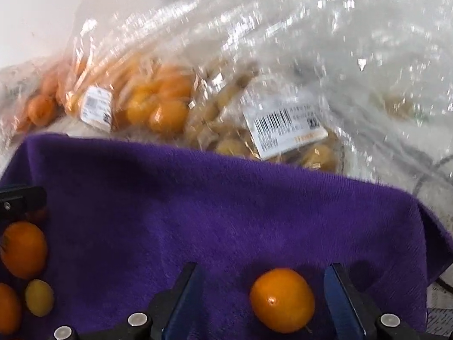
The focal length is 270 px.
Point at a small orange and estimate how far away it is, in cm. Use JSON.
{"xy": [282, 300], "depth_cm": 11.7}
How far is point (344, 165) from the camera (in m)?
0.16
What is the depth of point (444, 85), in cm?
16.1
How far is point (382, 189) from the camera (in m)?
0.14
